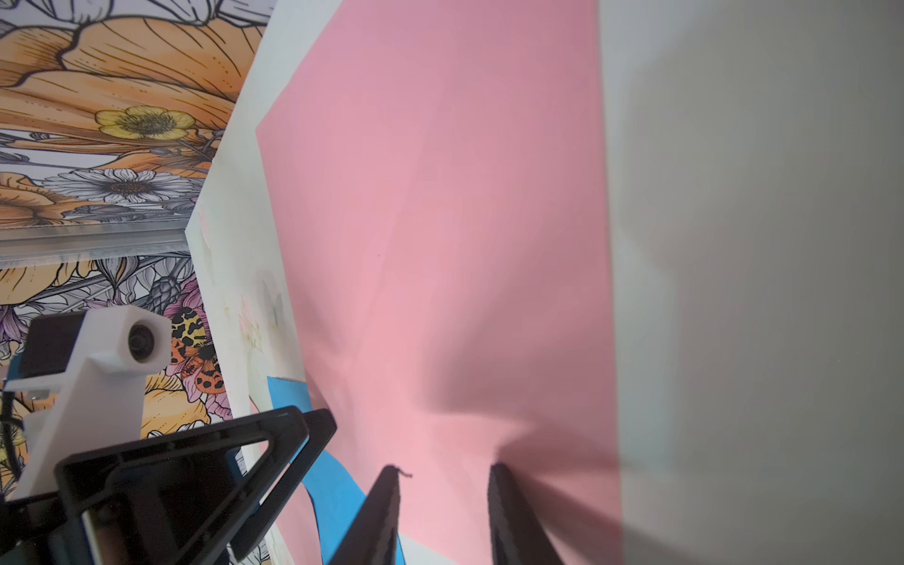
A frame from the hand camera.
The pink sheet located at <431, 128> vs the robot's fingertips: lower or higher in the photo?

The pink sheet located at <431, 128> is higher in the photo.

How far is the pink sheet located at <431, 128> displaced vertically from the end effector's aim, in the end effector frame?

Offset is 87 millimeters up.

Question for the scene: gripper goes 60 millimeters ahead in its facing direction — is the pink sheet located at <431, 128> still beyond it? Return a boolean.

False

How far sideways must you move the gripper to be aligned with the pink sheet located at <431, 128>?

Maybe 5 millimeters left.

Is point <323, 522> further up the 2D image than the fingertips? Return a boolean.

False.

